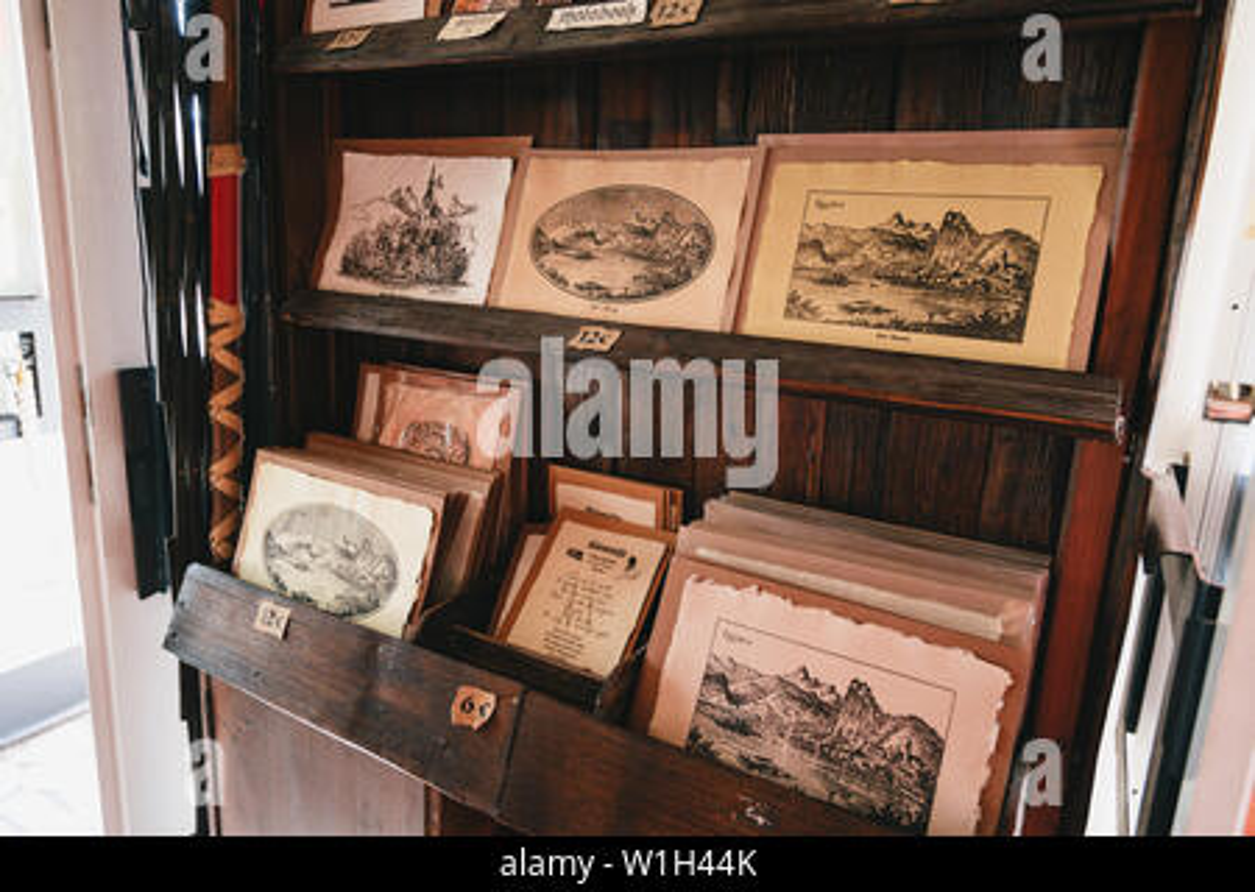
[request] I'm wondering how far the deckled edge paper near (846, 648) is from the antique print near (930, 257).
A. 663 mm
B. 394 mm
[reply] B
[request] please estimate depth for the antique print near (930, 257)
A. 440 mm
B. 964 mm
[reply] B
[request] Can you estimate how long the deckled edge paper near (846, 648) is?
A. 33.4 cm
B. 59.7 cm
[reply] A
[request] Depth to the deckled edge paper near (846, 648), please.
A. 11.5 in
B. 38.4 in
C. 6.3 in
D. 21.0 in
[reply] B
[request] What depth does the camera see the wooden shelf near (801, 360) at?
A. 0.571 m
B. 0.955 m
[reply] B
